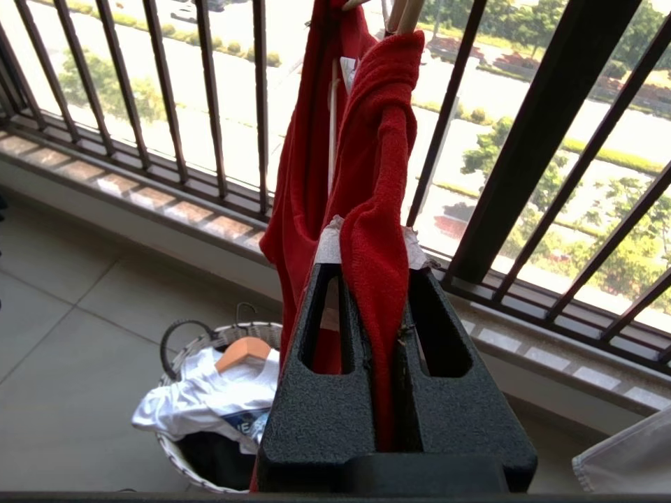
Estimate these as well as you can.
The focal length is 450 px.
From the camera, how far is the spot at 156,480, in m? around 1.039 m
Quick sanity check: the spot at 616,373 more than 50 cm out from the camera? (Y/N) Y
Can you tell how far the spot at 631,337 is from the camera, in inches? around 40.4 in
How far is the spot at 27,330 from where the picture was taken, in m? around 1.288 m
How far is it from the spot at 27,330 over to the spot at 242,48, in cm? around 102.2 cm
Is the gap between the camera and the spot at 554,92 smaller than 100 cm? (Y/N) Y
